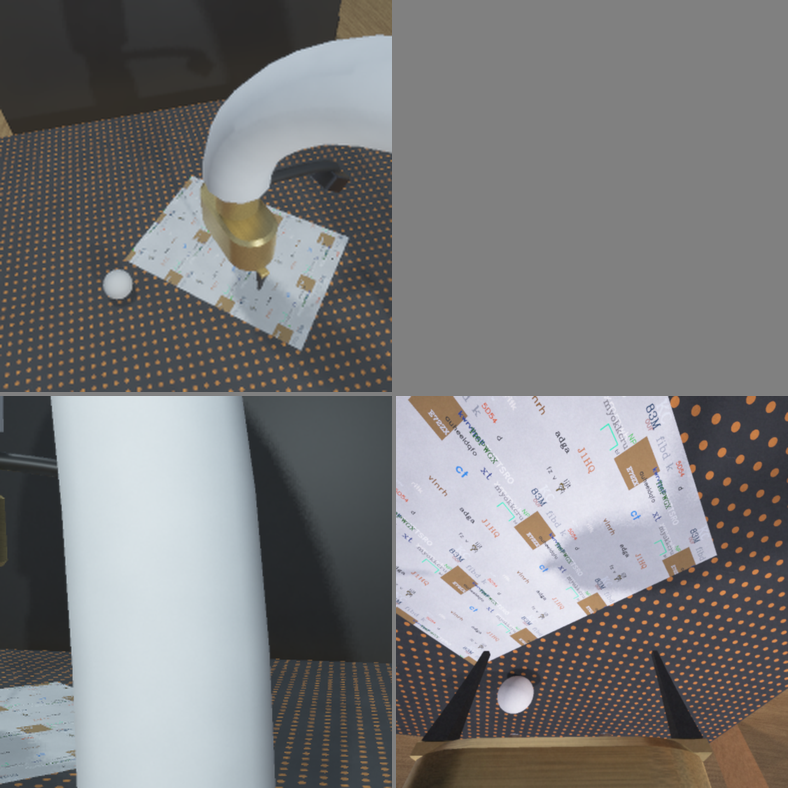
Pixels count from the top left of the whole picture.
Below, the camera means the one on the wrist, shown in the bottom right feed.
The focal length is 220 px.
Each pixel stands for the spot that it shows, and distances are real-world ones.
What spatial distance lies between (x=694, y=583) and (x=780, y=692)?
258mm

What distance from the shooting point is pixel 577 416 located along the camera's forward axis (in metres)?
0.137

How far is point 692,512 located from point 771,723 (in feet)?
7.331

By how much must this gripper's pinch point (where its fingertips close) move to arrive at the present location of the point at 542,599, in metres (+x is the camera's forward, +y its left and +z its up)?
(0.079, 0.036, 0.031)

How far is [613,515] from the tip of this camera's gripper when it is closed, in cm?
10.6

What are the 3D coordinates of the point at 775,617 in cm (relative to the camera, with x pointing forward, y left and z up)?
(23.7, -19.5, -2.7)

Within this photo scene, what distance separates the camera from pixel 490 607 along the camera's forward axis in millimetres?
226

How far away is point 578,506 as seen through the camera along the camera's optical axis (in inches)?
6.65

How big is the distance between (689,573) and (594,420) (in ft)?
0.465

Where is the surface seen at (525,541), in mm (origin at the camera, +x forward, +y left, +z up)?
(184, 55, 42)

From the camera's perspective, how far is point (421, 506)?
16.8 centimetres

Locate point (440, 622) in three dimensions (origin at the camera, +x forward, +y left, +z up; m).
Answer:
(0.237, 0.161, -0.033)

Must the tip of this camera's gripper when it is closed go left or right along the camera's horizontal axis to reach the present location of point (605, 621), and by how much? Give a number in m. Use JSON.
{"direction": "right", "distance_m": 0.028}

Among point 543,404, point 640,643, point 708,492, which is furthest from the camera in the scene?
point 640,643

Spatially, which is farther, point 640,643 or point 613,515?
point 640,643

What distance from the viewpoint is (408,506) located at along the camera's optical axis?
16.8cm

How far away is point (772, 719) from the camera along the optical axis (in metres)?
1.644

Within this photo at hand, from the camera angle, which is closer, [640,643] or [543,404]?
[543,404]

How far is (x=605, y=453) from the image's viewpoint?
0.488 feet

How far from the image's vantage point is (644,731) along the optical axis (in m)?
0.394

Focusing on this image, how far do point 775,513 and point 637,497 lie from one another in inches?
4.27

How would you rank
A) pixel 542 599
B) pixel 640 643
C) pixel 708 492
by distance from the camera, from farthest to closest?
1. pixel 640 643
2. pixel 542 599
3. pixel 708 492

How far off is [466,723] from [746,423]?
500 mm

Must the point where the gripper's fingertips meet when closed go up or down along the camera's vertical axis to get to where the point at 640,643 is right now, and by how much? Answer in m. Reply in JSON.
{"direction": "down", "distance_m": 0.022}

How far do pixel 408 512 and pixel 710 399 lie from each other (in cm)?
22.0

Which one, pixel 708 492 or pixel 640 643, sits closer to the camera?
pixel 708 492

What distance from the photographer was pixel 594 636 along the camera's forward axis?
9.91 inches
